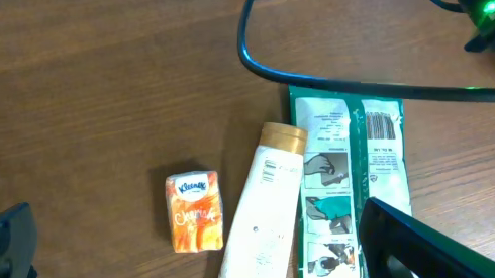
A tally swapped the sizes of the two items. Which item, the barcode at (x=379, y=122) or the orange box at (x=193, y=197), did it record as the large one?
the barcode
At the same distance, could all of the barcode at (x=379, y=122) be captured in a frame sized to just contain the orange box at (x=193, y=197)?
yes
